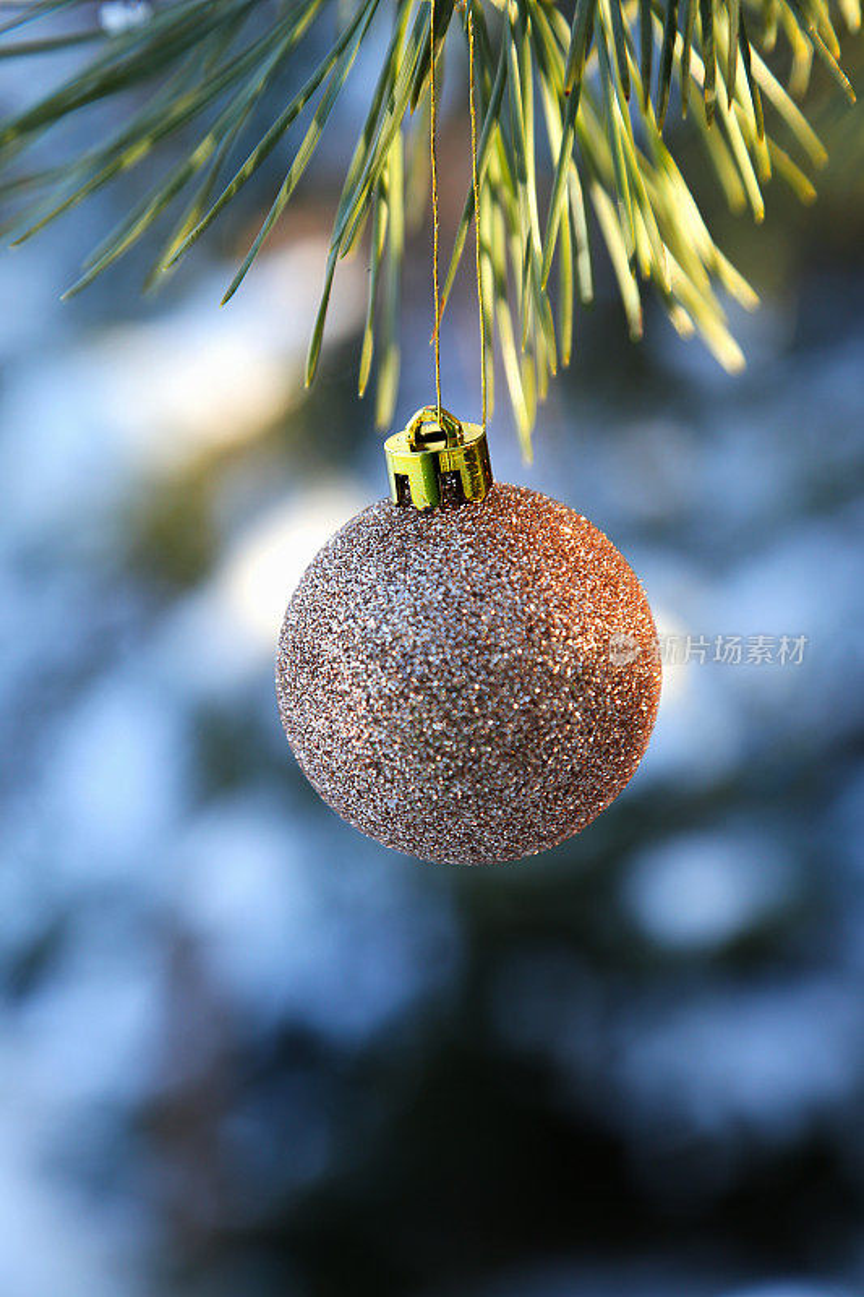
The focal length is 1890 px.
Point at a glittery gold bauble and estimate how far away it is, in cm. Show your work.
Pixel: (469, 675)
Opposite edges: (281, 701), (657, 649)
Size in the image = sqrt((657 - 281)**2 + (701 - 649)**2) = 380 px
True size ~ 5.5 cm
Distance from the camera = focal length * true size / size in the image = 1890 * 5.5 / 380 = 27.4 cm
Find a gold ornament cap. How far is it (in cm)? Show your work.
Pixel: (438, 461)
Opposite edges: (388, 462), (488, 459)
Size in the image = sqrt((488 - 388)**2 + (462 - 459)**2) = 100 px
True size ~ 1.5 cm
Distance from the camera = focal length * true size / size in the image = 1890 * 1.5 / 100 = 28.4 cm
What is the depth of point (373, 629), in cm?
27.2
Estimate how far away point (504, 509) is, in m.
0.281
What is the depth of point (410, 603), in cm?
27.0
